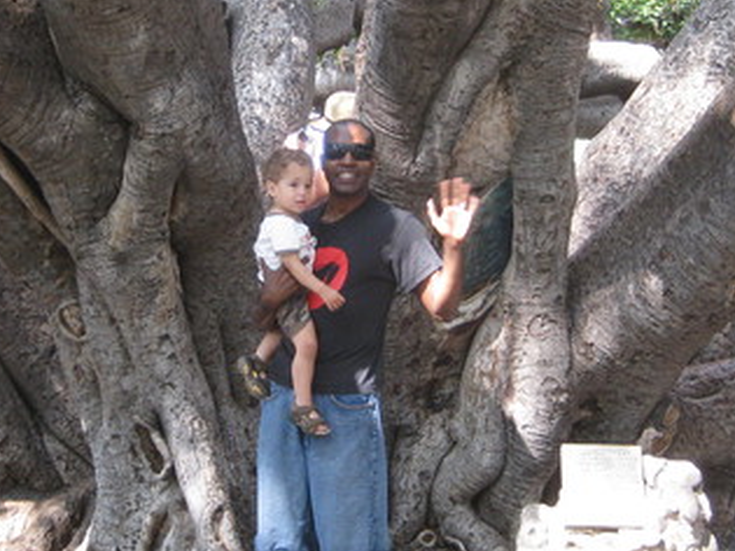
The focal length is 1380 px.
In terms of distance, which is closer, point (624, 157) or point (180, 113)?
point (180, 113)

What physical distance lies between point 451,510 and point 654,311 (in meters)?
1.11

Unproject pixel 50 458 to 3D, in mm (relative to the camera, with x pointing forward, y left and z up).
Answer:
(5799, 1326, -764)

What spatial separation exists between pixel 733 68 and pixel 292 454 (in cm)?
266

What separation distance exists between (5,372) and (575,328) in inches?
95.0

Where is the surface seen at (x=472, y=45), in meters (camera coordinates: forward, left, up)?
(4.59, -0.35, 0.77)

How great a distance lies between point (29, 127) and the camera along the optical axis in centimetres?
418

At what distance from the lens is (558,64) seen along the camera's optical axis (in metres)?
4.55

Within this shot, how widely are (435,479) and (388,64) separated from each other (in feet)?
5.18

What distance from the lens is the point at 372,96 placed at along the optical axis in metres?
4.81

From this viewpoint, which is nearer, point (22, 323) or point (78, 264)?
point (78, 264)

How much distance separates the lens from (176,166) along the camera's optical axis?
173 inches

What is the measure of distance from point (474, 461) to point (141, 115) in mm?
1767

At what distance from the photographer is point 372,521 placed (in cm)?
410

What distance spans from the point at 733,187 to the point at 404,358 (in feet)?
4.93

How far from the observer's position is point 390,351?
5.23 meters

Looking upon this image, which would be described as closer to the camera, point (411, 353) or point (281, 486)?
point (281, 486)

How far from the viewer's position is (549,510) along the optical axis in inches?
168

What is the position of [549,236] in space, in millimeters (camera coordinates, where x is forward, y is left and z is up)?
(4785, -633, 135)

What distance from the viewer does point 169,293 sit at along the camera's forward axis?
186 inches

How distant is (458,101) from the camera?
468 centimetres
